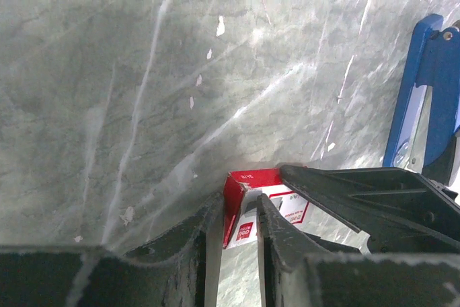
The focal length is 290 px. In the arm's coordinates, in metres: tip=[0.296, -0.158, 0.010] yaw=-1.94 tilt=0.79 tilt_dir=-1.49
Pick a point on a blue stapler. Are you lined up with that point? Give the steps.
Blue stapler: pixel (440, 52)
Spot straight below the gripper: (240, 197)
Error right in the picture ≈ 0.183 m
Error up in the picture ≈ 0.050 m
Picture right, in the arm's axes = (cos(yaw), sin(yaw)) = (cos(-1.94), sin(-1.94)) = (-0.361, -0.933)
Picture up, in the arm's axes = (-sin(yaw), cos(yaw)) = (0.933, -0.361)
Move = error right × picture right + error up × picture up = 0.183 × (-0.361, -0.933) + 0.050 × (0.933, -0.361) = (-0.019, -0.189) m
New position = tip + move = (0.296, -0.158) + (-0.019, -0.189) = (0.277, -0.347) m
Distance to move = √((-0.019)² + (-0.189)²) = 0.190 m
Lined up (within 0.02 m)? 0.190 ≥ 0.02, so no
